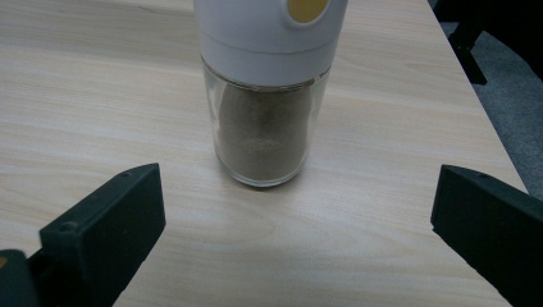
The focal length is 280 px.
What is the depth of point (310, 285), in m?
0.137
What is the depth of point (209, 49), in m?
0.106
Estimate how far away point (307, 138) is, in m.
0.148
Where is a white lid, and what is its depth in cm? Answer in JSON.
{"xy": [268, 39], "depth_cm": 9.2}
